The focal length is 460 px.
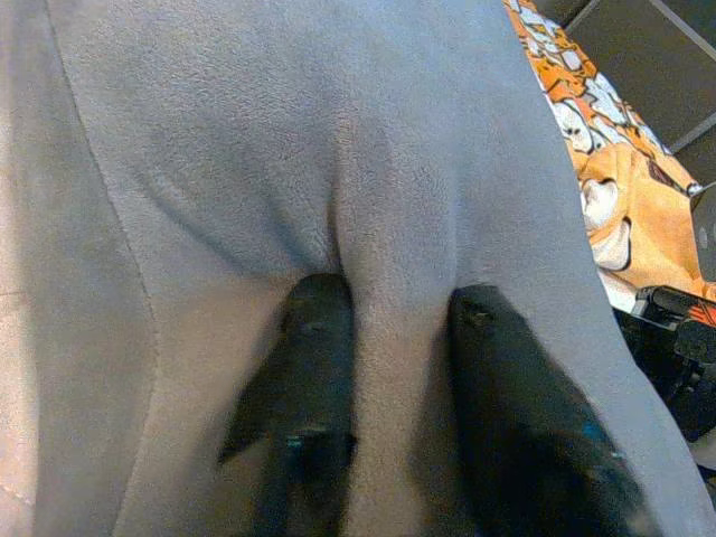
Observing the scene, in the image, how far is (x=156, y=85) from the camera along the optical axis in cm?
9.2

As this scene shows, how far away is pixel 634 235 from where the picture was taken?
18.90 inches

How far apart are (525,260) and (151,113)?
8.7 cm

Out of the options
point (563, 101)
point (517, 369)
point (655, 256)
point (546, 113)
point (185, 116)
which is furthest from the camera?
point (563, 101)

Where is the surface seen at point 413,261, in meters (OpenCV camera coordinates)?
(0.010, -0.002, 0.090)

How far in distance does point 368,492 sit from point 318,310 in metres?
0.031

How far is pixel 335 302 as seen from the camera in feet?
0.283

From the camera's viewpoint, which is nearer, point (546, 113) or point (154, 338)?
point (154, 338)

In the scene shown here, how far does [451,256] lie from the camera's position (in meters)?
0.096

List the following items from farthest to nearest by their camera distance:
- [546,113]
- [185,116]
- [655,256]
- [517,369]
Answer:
[655,256]
[546,113]
[185,116]
[517,369]

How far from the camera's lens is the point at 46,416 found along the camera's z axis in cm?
10.7

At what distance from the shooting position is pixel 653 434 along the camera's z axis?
0.107m

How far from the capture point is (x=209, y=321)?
10.0 cm

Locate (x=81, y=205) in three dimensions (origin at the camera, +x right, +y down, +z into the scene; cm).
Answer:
(-6.0, -1.5, 9.9)

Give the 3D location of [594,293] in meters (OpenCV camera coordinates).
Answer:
(0.058, 0.005, 0.116)

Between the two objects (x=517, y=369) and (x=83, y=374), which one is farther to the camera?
(x=83, y=374)

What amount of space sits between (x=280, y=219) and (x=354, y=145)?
2.2 centimetres

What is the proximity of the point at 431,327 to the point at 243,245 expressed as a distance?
4.4cm

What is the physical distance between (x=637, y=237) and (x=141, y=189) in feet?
1.678

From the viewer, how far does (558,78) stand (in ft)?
2.464

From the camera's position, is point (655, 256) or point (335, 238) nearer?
point (335, 238)

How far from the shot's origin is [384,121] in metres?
0.092

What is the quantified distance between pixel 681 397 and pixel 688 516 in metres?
0.087
